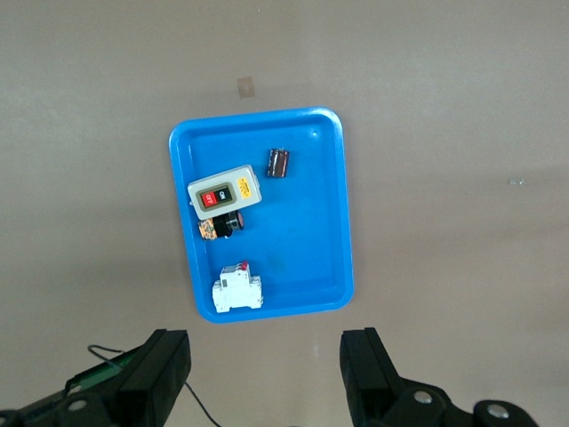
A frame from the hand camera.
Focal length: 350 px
[request] For this image, determine the depth of the surface at x=396, y=384.
A. 7.6 cm B. 11.6 cm
[reply] B
[request] Would you say the surface at x=336, y=87 lies more than 80 cm from where the camera is?
A. No B. Yes
[reply] A
[request] Tell me how far into the scene the blue tray near x=316, y=223 sits, measured from the camera.
A. 39.5 cm B. 58.0 cm C. 18.3 cm D. 26.9 cm
[reply] B
[request] how far away is the surface at x=382, y=183 from the camera in this shot
A. 27.8 cm B. 57.2 cm C. 117.6 cm
[reply] B
[request] Along the camera's optical axis, how much farther is the surface at x=236, y=395 than the surface at x=529, y=20?
A. 30.9 cm B. 18.7 cm C. 11.4 cm
[reply] C
[request] distance camera the surface at x=372, y=218
A. 123.5 cm B. 58.4 cm
[reply] B
[request] Give an estimate of the distance between the blue tray near x=316, y=223 and the surface at x=336, y=87.
A. 47.3 cm B. 22.0 cm
[reply] B
[request] How long would a straight line from the surface at x=236, y=395 to the surface at x=396, y=384 be?
A. 273.7 cm B. 579.8 cm C. 129.1 cm D. 61.0 cm
[reply] D
